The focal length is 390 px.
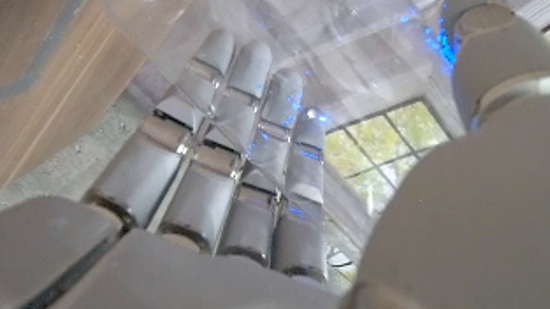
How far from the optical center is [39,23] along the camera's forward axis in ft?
0.794

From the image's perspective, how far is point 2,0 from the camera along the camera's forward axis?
7.77 inches

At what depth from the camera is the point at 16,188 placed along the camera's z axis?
1.563 feet

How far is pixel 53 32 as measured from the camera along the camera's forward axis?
0.867ft

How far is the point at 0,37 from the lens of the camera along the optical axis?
8.72 inches
